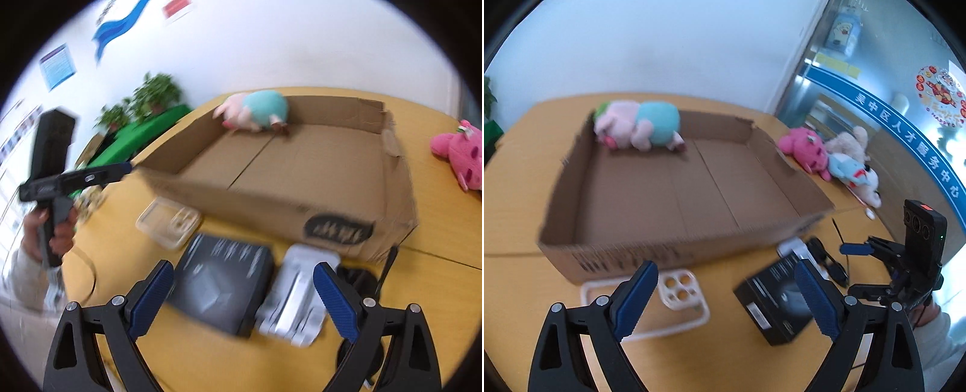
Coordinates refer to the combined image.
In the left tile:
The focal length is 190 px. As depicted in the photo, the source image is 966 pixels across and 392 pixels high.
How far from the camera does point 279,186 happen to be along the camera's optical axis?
0.295 metres

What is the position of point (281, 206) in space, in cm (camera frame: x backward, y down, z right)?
(-17.5, -0.1, 3.8)

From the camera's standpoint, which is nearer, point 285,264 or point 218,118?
point 285,264

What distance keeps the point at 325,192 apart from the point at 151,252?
299 mm

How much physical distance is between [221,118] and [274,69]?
0.553m

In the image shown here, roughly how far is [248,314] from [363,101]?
0.458 meters

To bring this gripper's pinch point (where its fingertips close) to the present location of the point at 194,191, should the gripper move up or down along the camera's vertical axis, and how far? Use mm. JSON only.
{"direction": "up", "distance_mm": 57}

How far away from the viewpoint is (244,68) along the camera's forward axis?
31.58 inches

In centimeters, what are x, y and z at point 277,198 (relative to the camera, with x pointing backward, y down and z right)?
(-16.8, -0.8, 3.4)

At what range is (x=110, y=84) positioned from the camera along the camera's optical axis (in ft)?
4.367

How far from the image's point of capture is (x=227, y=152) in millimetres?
415

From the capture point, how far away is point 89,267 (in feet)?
0.997

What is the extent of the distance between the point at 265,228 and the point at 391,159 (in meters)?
0.222

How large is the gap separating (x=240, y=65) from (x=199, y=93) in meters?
0.396

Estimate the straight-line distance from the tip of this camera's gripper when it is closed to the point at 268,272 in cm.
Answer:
6.9

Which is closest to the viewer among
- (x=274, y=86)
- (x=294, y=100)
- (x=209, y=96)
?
(x=294, y=100)

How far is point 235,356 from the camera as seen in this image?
15.0cm

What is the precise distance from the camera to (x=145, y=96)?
99.0 cm

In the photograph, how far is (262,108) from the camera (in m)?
0.374

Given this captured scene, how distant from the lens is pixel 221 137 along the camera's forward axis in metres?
0.488

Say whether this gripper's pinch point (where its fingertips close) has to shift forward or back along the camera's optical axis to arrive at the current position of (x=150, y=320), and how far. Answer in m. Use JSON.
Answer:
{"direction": "back", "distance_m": 0.059}

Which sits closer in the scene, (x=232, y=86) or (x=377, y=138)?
(x=377, y=138)

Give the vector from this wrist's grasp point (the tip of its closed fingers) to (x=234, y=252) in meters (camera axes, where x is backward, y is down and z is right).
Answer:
(-0.064, 0.012, -0.009)

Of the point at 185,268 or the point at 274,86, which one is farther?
the point at 274,86

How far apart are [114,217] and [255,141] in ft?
1.367

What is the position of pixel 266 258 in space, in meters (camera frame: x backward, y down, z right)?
(-0.180, 0.052, 0.025)

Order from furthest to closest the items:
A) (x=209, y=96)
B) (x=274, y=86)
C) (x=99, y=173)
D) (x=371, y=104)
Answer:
(x=209, y=96), (x=274, y=86), (x=371, y=104), (x=99, y=173)
